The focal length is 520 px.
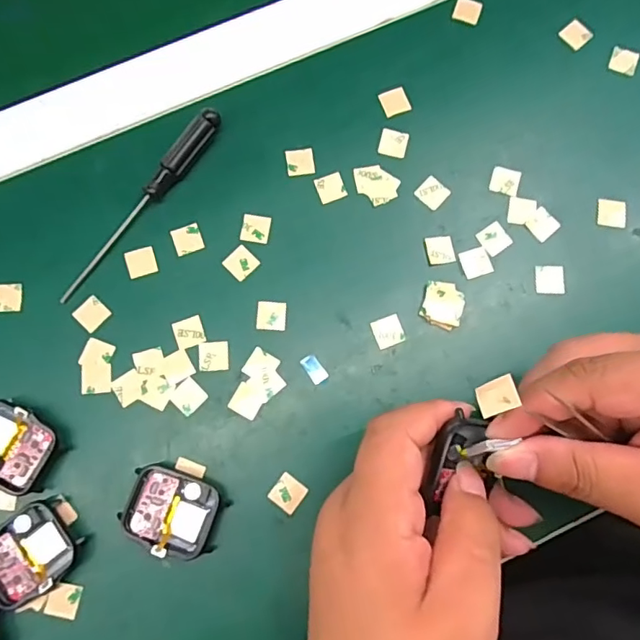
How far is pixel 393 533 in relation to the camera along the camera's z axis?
7.58 inches

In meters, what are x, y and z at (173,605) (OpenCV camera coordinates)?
(-0.072, 0.140, 0.257)

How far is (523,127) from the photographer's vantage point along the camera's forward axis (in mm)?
307

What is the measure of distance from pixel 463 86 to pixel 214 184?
158mm

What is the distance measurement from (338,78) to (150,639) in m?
0.317

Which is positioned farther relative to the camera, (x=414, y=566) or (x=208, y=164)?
(x=208, y=164)

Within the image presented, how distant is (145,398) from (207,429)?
3.7cm

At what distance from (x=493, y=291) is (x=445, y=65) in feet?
0.460

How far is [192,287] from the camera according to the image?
287mm

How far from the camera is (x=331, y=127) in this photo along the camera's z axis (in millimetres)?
304

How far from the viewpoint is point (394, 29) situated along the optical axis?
31.6 centimetres

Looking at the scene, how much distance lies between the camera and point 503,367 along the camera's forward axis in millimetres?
280

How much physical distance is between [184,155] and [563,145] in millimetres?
216

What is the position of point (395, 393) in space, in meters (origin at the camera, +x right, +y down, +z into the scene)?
(0.040, 0.039, 0.276)

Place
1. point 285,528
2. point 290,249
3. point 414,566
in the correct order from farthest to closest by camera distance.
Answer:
1. point 290,249
2. point 285,528
3. point 414,566

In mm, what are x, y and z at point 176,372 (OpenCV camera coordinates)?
(-77, 28, 279)

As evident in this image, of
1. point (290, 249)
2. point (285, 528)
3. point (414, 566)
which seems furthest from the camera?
point (290, 249)

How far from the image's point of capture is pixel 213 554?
0.262 meters

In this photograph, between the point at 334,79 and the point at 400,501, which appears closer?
the point at 400,501

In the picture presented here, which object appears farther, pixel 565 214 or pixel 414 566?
pixel 565 214

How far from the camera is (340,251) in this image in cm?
29.2

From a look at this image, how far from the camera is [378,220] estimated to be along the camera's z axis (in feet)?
0.966

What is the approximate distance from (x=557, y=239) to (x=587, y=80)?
10.3cm
